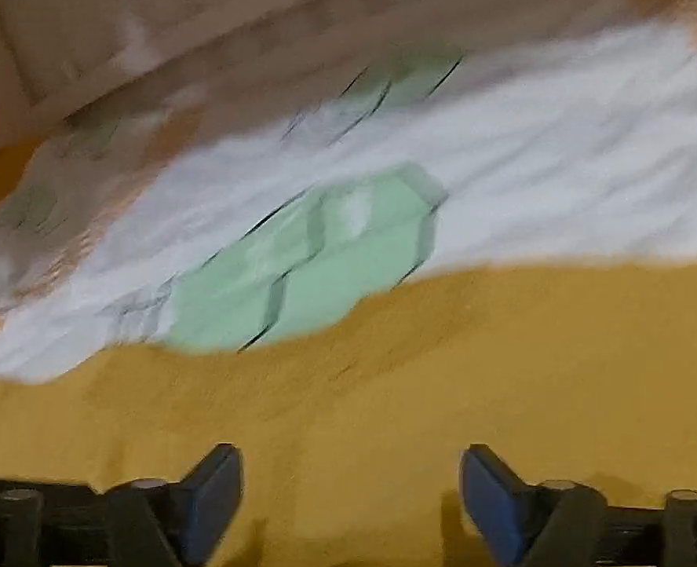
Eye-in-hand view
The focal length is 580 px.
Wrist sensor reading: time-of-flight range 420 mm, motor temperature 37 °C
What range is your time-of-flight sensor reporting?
420 mm
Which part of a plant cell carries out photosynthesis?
The chloroplast
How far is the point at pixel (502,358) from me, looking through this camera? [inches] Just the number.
9
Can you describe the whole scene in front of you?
A mustard yellow fabric fills the lower part of my view, with a wrinkled white cloth bearing pale green shapes and dark lines beyond it. The dark fingers of my gripper show at the bottom left and bottom right, and the background is brownish and blurry.
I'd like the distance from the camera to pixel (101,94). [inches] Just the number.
49
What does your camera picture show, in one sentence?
It shows my open gripper over a mustard yellow fabric, next to a white cloth with a pale green pattern.
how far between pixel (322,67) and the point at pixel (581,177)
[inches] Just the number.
31
